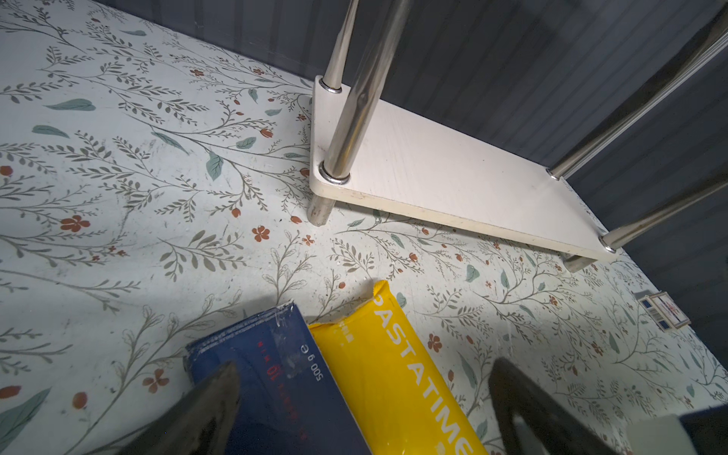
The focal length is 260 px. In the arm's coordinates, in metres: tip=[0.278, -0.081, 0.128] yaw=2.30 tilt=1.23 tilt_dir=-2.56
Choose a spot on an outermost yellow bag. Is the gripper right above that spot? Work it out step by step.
Outermost yellow bag: at (410, 418)
Going straight down, the gripper lands at: (310, 413)
Gap right in the image ≈ 0.075 m
Gap up in the image ≈ 0.003 m
Image right, in the arm's axes = (cos(yaw), sin(yaw)) = (cos(2.30), sin(2.30)) = (-0.666, 0.746)
Image up, in the arm's axes = (-sin(yaw), cos(yaw)) = (-0.746, -0.666)
Move = gap right · image right + gap up · image up = 0.075 · (-0.666, 0.746) + 0.003 · (-0.746, -0.666) = (-0.052, 0.054) m
New position = tip + move = (0.278, -0.081) + (-0.052, 0.054) = (0.226, -0.027) m
Distance to move = √((-0.052)² + 0.054²) = 0.075 m
Lined up (within 0.02 m)? 0.075 ≥ 0.02, so no
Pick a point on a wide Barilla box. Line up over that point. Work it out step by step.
Wide Barilla box: at (294, 414)
Going straight down, the gripper lands at: (310, 413)
Gap right in the image ≈ -0.010 m
Gap up in the image ≈ -0.001 m
Image right, in the arm's axes = (cos(yaw), sin(yaw)) = (cos(2.30), sin(2.30)) = (-0.666, 0.746)
Image up, in the arm's axes = (-sin(yaw), cos(yaw)) = (-0.746, -0.666)
Move = gap right · image right + gap up · image up = -0.010 · (-0.666, 0.746) + (-0.001) · (-0.746, -0.666) = (0.007, -0.007) m
New position = tip + move = (0.278, -0.081) + (0.007, -0.007) = (0.285, -0.088) m
Distance to move = √(0.007² + (-0.007)²) = 0.010 m
Lined up already (within 0.02 m)? 0.010 < 0.02, so yes
